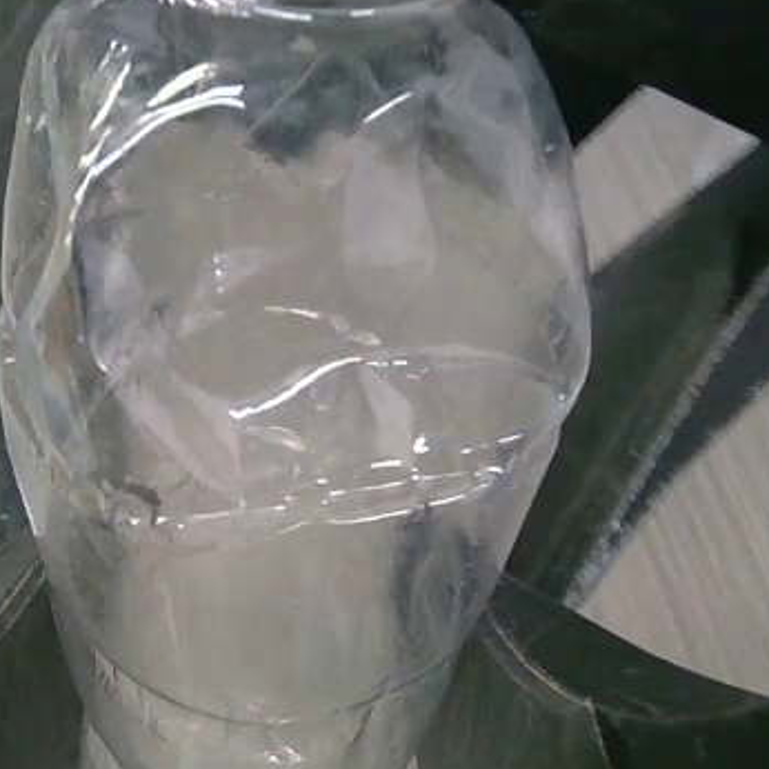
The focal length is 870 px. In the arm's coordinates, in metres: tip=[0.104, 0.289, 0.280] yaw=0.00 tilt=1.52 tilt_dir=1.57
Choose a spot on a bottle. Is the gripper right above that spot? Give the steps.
Bottle: at (296, 316)
Going straight down, the gripper lands at: (251, 522)
Gap right in the picture ≈ 0.003 m
Gap up in the picture ≈ -0.025 m, after correcting for the viewing angle (in raw pixels, the point is above the landing spot)
Picture right, in the arm's axes = (cos(yaw), sin(yaw)) = (cos(0.00), sin(0.00)) = (1.000, 0.000)
Picture up, in the arm's axes = (-sin(yaw), cos(yaw)) = (0.000, 1.000)
Move = gap right * picture right + gap up * picture up = 0.003 * (1.000, 0.000) + (-0.025) * (0.000, 1.000) = (0.003, -0.025) m
Goal = tip + move = (0.104, 0.289) + (0.003, -0.025) = (0.107, 0.264) m
Distance to move = sqrt(0.003^2 + (-0.025)^2) = 0.025 m
Lined up (within 0.02 m)? 0.025 >= 0.02, so no
